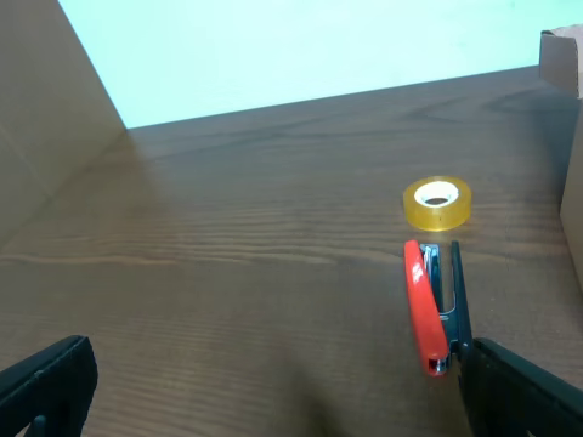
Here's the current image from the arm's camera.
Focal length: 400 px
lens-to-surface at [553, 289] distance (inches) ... 10.6
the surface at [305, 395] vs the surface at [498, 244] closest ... surface at [305, 395]
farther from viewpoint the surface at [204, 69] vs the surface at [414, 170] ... surface at [204, 69]
